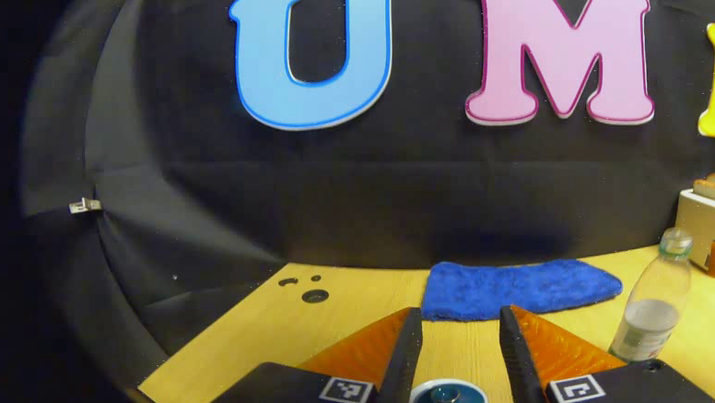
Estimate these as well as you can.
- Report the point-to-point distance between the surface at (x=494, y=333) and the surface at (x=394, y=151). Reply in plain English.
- The distance from the surface at (x=494, y=333) to the surface at (x=394, y=151) is 0.352 m.
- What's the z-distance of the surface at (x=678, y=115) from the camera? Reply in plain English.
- From the lens, the surface at (x=678, y=115) is about 0.248 m away.
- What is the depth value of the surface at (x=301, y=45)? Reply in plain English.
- In this image, the depth of the surface at (x=301, y=45) is roughly 0.402 m.
